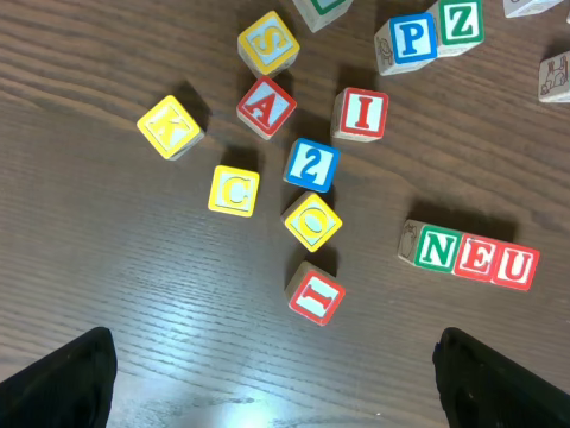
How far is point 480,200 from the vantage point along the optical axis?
0.990ft

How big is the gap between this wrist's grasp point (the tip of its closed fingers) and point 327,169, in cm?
17.6

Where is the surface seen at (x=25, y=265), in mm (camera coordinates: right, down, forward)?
(-188, 37, 271)

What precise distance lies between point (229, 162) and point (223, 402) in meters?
0.185

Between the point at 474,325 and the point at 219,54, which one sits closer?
the point at 219,54

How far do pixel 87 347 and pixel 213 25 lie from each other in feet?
0.807

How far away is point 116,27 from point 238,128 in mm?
108

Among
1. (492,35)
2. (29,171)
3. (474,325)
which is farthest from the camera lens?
(474,325)

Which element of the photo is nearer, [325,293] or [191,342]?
[325,293]

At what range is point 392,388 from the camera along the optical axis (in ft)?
1.018

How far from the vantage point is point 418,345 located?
0.309 m

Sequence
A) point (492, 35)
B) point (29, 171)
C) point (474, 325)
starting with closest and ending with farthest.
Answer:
point (29, 171), point (492, 35), point (474, 325)

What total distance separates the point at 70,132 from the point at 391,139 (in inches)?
9.10

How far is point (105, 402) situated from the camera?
0.299 feet

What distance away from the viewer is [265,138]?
27.1 centimetres

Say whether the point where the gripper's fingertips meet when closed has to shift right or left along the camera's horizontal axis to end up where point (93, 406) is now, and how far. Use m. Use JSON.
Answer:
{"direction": "left", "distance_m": 0.040}

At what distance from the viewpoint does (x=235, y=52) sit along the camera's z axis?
272 mm

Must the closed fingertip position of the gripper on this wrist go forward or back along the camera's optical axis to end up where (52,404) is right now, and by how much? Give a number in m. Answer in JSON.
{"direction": "back", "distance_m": 0.023}

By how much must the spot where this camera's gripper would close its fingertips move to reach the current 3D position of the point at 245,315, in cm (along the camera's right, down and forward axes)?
(-2.6, 4.3, 19.7)

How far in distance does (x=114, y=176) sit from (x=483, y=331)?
309 millimetres

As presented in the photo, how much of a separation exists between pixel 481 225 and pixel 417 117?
98 mm

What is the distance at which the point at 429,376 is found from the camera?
313mm

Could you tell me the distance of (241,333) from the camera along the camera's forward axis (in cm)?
29.3

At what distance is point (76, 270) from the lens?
275mm

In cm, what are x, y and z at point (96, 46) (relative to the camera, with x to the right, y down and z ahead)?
(-13.1, -11.6, 26.1)

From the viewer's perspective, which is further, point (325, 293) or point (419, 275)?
point (419, 275)

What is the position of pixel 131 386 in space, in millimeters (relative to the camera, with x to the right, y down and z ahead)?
(-117, 132, 288)
